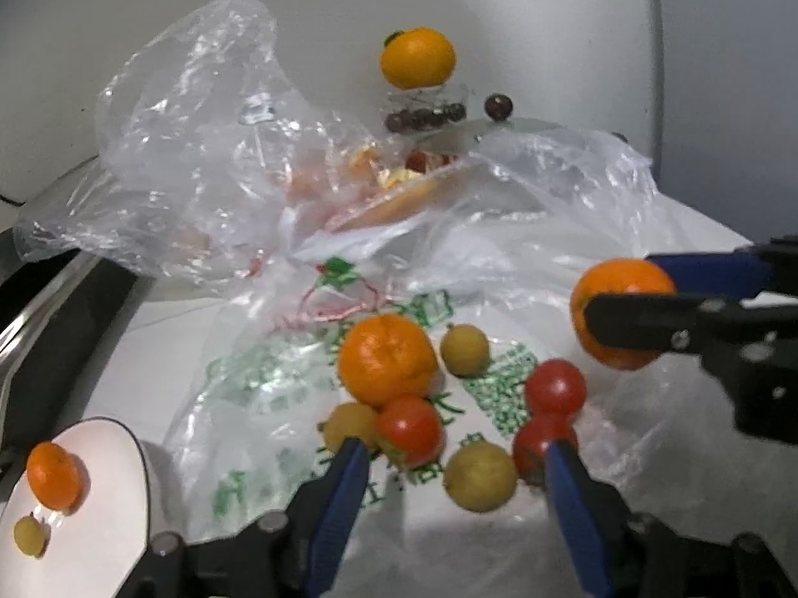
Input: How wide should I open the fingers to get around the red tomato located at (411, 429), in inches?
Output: 1.0 in
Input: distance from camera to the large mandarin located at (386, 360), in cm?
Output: 15.9 cm
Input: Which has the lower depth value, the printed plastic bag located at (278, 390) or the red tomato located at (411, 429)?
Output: The red tomato
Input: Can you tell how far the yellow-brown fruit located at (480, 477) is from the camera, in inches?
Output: 5.0 in
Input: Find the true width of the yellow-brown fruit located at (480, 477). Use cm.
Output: 2.7 cm
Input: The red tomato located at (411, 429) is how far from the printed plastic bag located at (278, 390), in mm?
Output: 93 mm
